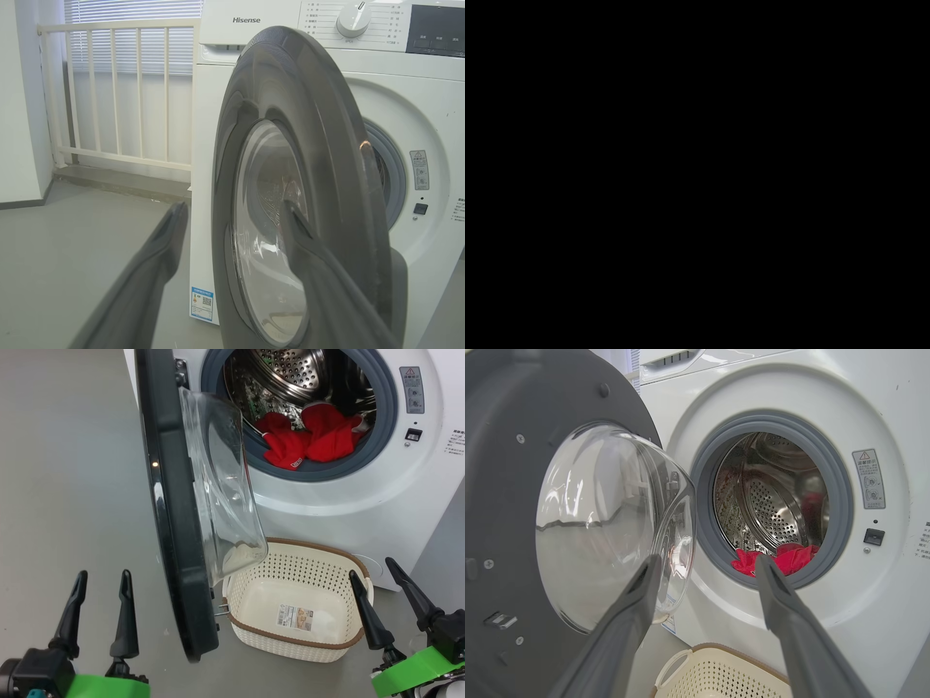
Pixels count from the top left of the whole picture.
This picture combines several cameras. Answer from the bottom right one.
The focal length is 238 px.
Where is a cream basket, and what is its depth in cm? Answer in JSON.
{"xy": [725, 676], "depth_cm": 57.9}
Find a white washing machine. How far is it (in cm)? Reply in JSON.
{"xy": [899, 422], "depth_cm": 26.6}
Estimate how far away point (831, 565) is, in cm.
39.0
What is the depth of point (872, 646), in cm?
35.8
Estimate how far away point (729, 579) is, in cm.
54.8
